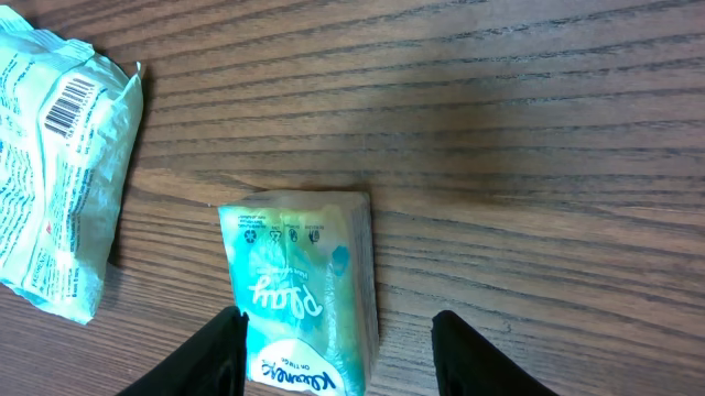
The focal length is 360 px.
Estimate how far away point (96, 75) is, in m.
0.143
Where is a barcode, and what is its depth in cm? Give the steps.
Position in the image: (62, 117)
Opposite edges: (56, 132), (80, 79)
Span in the image = √((80 - 56)² + (132 - 79)²) = 58 px
Actual span ≈ 2.3 cm
Depth = focal length × actual span / span in the image = 360 × 2.3 / 58 = 14.3 cm
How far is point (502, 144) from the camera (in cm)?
12.0
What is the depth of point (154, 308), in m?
0.183
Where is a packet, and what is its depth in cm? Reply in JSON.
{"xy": [69, 95], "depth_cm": 13.9}
